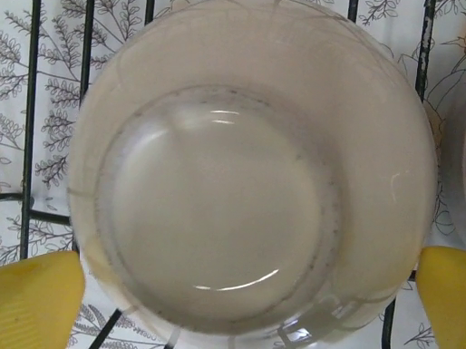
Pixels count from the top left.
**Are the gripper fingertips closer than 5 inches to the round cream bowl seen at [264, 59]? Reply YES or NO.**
YES

